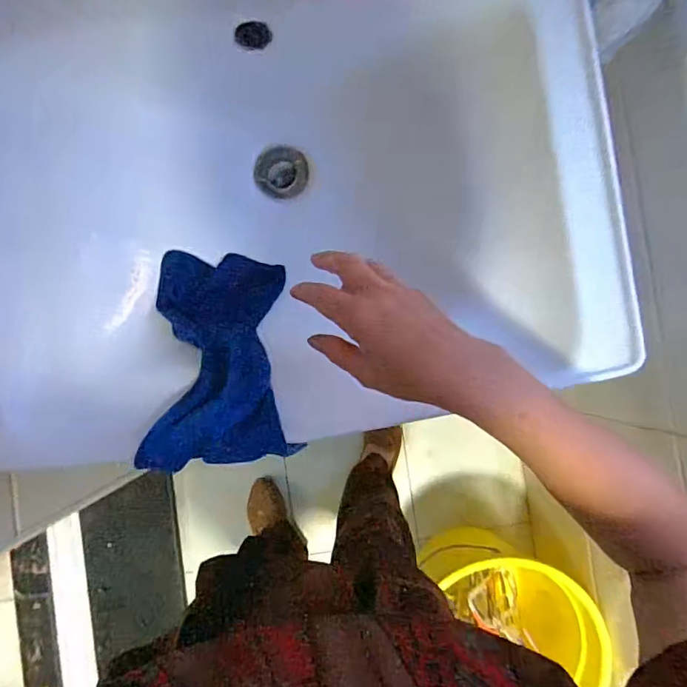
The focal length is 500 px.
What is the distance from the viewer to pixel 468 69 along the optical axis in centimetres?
43.8

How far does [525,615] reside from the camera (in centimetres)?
106.4

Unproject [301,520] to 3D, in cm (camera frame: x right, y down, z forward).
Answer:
(-11.4, 48.1, 135.9)

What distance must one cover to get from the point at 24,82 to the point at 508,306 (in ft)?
1.492

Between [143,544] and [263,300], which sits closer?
[263,300]

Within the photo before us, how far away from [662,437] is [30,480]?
2.766 feet

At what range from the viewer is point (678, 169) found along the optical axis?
23.78 inches

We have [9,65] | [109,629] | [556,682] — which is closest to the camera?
[556,682]

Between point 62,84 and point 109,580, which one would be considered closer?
point 62,84

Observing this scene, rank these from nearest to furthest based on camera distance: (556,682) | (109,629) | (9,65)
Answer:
(556,682) < (9,65) < (109,629)

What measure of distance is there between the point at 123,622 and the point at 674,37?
1.489 m

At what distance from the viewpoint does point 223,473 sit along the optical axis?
1216 mm

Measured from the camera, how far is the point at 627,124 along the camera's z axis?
65.5cm

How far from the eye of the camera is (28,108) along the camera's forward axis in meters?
0.428

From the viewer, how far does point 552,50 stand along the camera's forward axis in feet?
1.454

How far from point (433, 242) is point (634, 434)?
47.4 cm

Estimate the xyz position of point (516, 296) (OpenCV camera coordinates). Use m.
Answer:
(0.150, -0.041, 0.433)

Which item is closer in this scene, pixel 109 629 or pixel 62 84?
pixel 62 84

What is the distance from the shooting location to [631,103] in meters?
0.644

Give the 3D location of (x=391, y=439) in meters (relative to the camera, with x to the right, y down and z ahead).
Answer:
(0.117, 0.232, 1.207)

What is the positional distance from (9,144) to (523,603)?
1.189 meters

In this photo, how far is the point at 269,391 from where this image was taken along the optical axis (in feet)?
1.425

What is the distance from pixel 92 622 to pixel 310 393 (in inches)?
43.01
